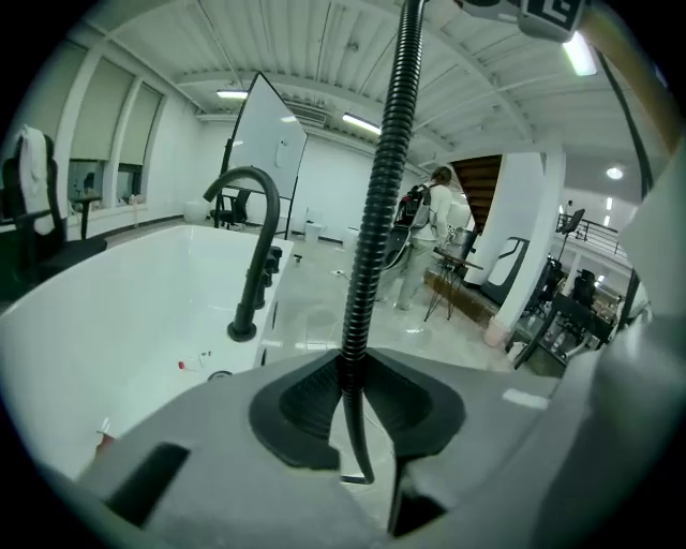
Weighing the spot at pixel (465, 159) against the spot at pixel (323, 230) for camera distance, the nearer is the spot at pixel (465, 159).
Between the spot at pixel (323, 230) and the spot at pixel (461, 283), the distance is 11.2 ft.
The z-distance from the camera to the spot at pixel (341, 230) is 14.2 ft.
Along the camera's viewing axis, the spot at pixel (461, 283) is 8.2 ft out.
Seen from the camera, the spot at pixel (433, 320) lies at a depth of 5.8 ft.
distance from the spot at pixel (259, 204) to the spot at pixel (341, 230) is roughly 7.2 ft
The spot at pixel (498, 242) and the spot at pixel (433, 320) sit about 6.1 ft from each other.
